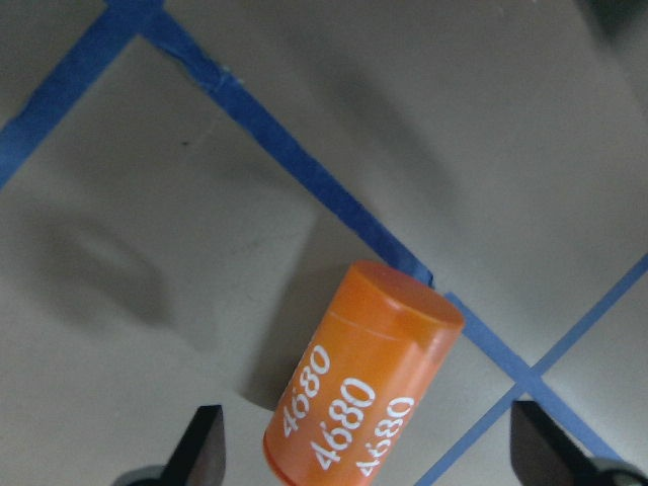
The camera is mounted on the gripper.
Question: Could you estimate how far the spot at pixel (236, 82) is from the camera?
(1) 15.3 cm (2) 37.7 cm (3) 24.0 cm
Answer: 1

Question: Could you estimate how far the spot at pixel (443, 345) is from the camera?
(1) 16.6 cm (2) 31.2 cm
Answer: 1

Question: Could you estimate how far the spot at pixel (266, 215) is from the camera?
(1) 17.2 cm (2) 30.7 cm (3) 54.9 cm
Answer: 1

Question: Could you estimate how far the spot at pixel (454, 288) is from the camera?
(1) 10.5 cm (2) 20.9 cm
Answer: 2

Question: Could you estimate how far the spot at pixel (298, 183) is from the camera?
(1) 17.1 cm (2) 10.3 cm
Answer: 1

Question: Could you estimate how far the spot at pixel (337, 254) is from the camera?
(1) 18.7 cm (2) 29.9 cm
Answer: 1

